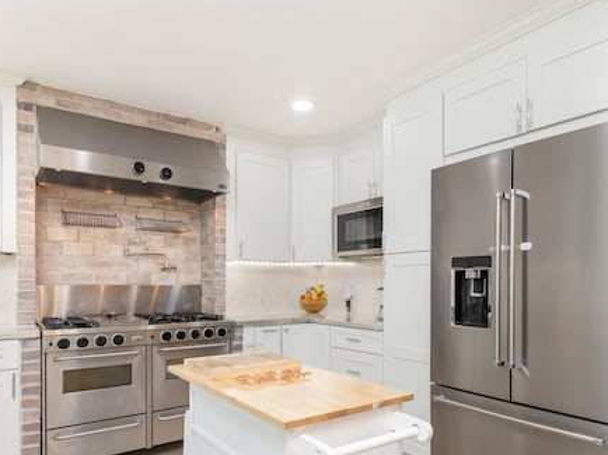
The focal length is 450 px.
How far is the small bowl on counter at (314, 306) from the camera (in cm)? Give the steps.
Edge pixels: (299, 305), (326, 305)
Physical span ≈ 26.7 cm
Span in the image = 326 - 299 = 27 px
Distance from the camera = focal length × physical span / span in the image = 450 × 26.7 / 27 = 445.0 cm
